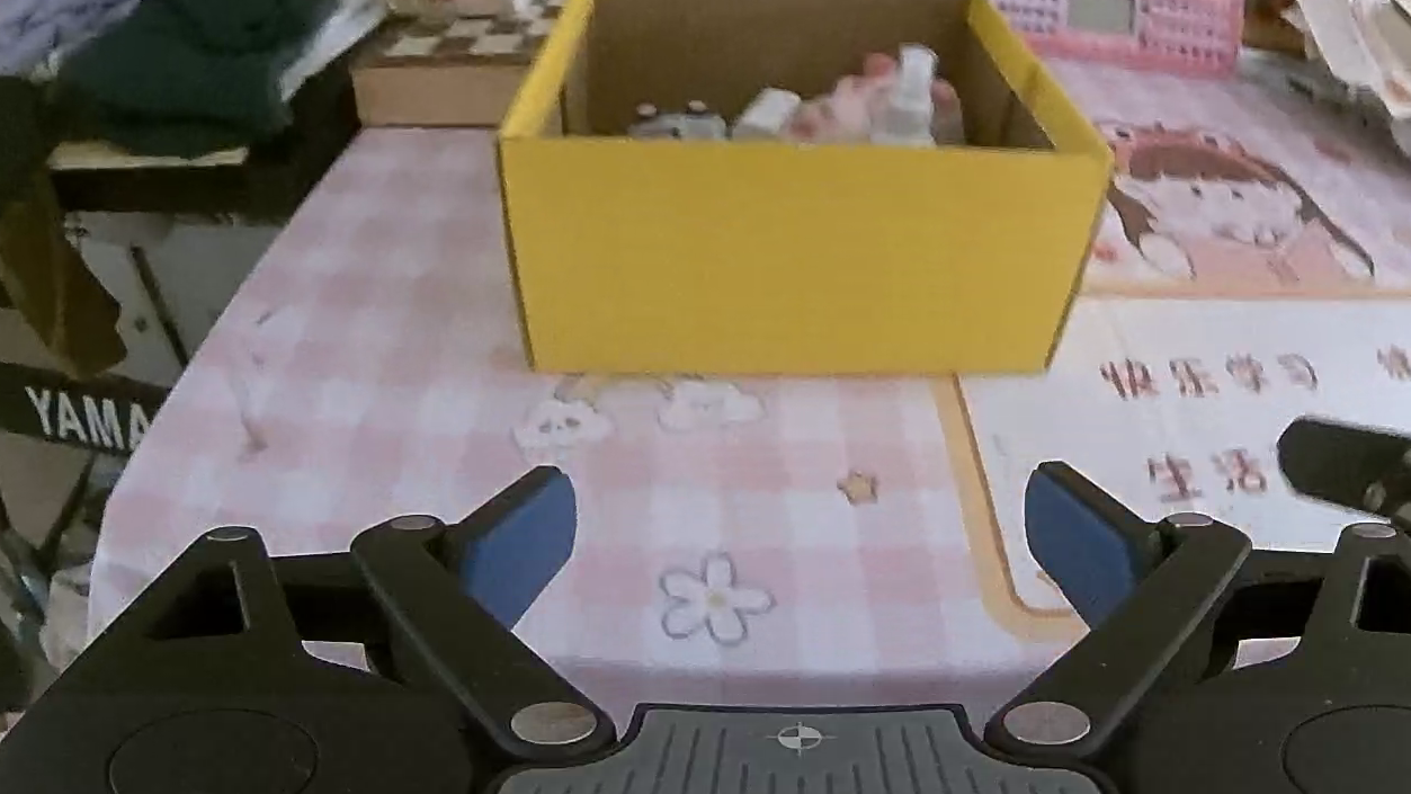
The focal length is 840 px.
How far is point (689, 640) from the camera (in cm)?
26.8
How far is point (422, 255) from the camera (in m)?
0.421
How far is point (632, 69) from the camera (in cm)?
49.3
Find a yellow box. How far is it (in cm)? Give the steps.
Pixel: (653, 256)
Edge pixels: (500, 174), (1111, 168)
Span in the image = sqrt((1111 - 500)^2 + (174 - 168)^2) = 611 px
Actual span ≈ 23.6 cm
Distance from the camera = focal length * actual span / span in the image = 840 * 23.6 / 611 = 32.4 cm
